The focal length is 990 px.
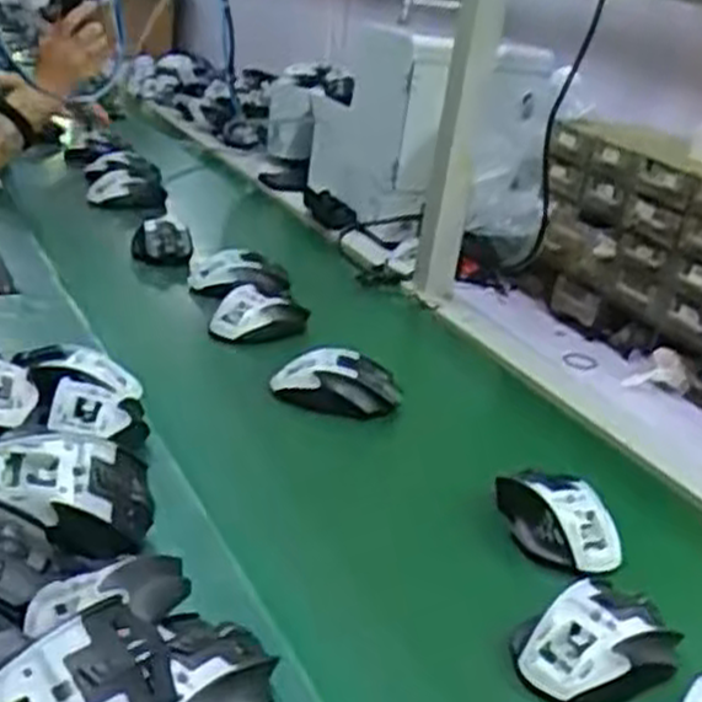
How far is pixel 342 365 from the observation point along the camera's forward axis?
919 millimetres

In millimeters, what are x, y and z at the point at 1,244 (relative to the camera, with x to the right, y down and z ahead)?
(-447, -137, 1266)

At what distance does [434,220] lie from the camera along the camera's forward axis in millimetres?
1242

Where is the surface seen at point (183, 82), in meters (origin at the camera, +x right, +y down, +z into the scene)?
(-0.394, -0.630, 2.346)

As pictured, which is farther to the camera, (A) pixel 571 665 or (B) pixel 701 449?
(B) pixel 701 449

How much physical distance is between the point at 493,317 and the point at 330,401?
34.2 centimetres

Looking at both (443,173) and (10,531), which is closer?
(10,531)

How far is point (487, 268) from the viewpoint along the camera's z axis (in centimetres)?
128.2

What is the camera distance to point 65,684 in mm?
424

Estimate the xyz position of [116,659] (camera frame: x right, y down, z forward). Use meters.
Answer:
(-0.107, 0.141, 0.445)

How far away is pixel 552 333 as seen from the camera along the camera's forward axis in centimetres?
115.8

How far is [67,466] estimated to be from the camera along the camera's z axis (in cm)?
61.3

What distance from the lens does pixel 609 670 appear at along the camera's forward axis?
57.7cm

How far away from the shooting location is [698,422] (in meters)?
0.99

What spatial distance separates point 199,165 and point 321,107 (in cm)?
25.8

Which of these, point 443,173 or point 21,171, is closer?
point 443,173

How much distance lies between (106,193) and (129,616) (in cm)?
107.3

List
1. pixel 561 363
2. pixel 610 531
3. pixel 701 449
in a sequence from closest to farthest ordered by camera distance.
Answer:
pixel 610 531 → pixel 701 449 → pixel 561 363

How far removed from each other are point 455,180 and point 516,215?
90mm

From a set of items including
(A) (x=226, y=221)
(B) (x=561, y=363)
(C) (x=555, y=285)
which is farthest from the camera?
(A) (x=226, y=221)

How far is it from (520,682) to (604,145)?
68.6cm

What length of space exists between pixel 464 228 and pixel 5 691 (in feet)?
3.06

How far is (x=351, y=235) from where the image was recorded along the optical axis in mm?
1352
